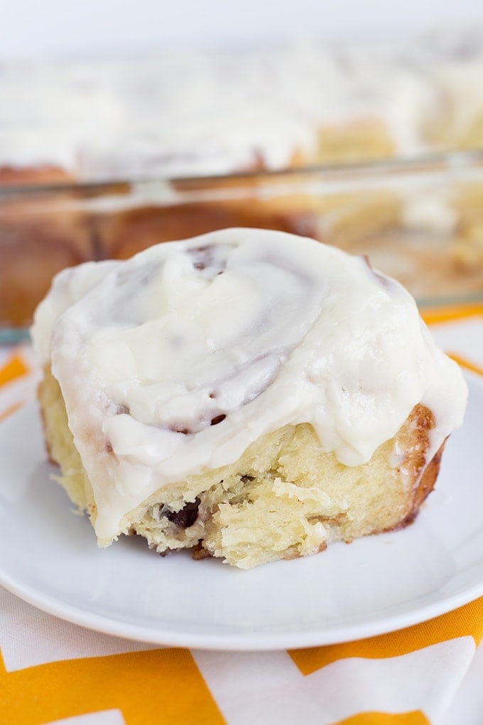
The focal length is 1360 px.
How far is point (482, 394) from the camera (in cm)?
34.3
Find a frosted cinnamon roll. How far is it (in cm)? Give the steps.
Location: (241, 396)
Edges: (44, 373), (461, 420)
Apparent size = √((461 − 44)² + (420 − 373)²) = 420 px
Actual size ≈ 9.0 cm
Depth = focal length × actual size ÷ apparent size = 1360 × 9.0 ÷ 420 = 29.1 cm
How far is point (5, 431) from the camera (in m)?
0.347
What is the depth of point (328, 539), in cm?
29.5
